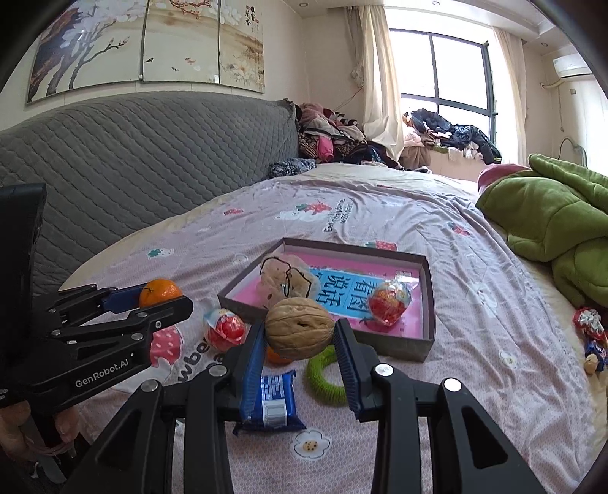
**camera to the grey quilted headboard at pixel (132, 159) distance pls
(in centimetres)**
60.8 centimetres

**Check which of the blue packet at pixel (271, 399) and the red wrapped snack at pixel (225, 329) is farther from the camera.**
the red wrapped snack

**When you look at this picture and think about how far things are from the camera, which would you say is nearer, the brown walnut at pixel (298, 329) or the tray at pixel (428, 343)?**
the brown walnut

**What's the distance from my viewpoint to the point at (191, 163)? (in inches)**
34.0 inches

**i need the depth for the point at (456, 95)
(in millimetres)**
2031 millimetres

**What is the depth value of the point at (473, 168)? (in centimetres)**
201.7 centimetres

